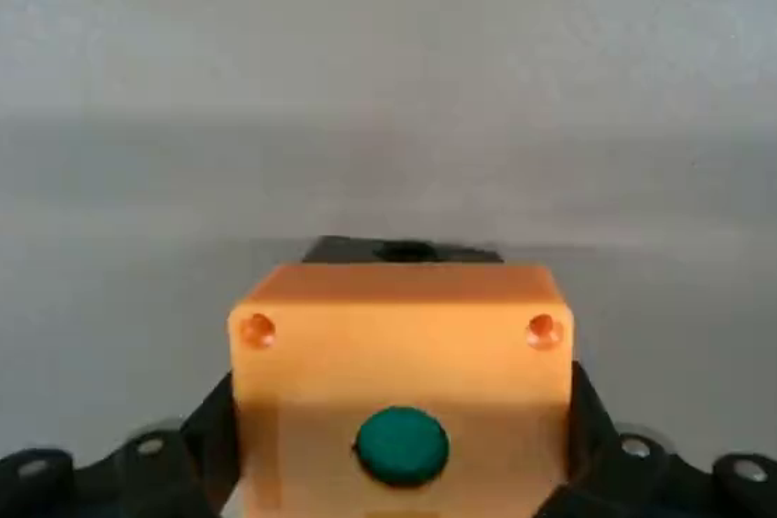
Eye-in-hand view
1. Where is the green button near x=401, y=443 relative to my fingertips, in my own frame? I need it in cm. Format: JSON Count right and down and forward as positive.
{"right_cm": -0.1, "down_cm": 0.1, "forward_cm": -3.2}
